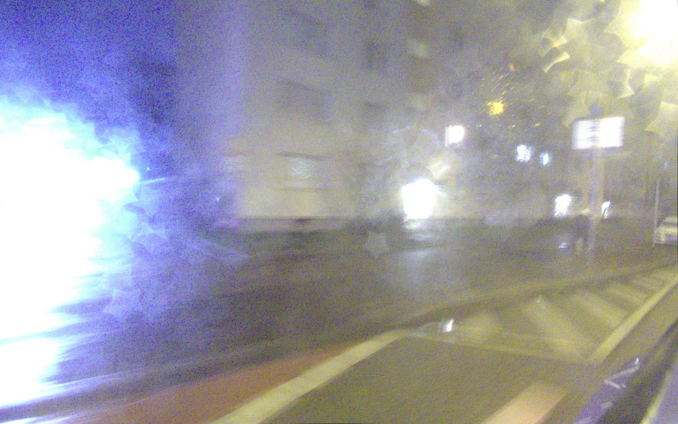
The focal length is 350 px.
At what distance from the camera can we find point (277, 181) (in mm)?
13807

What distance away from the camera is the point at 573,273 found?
8.26 m

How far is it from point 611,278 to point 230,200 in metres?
12.3

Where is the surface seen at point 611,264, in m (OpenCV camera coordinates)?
(7.91, 1.54, 10.01)

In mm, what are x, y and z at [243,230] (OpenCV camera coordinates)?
(-3425, 826, 13164)

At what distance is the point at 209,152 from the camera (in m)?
16.4

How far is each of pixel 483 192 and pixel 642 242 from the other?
8515mm

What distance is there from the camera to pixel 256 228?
44.1ft

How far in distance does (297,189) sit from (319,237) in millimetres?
3381

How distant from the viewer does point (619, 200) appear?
3805cm

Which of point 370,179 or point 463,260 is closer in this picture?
point 463,260

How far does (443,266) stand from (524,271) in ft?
5.94

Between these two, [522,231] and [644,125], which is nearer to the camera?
[522,231]

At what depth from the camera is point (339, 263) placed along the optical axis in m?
8.38

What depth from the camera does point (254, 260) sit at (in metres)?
7.95

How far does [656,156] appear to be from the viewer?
54510mm

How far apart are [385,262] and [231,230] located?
6.89 m

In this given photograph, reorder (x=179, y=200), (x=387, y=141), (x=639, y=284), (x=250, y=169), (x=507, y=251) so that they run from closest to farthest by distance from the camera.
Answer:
(x=639, y=284) → (x=507, y=251) → (x=250, y=169) → (x=179, y=200) → (x=387, y=141)

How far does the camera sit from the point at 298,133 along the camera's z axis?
1430 cm

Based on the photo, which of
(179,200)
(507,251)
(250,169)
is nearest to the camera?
(507,251)

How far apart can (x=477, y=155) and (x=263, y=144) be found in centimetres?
1425

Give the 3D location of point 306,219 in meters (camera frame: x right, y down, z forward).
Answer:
(-1.18, 0.48, 14.95)

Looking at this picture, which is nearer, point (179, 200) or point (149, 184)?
point (179, 200)
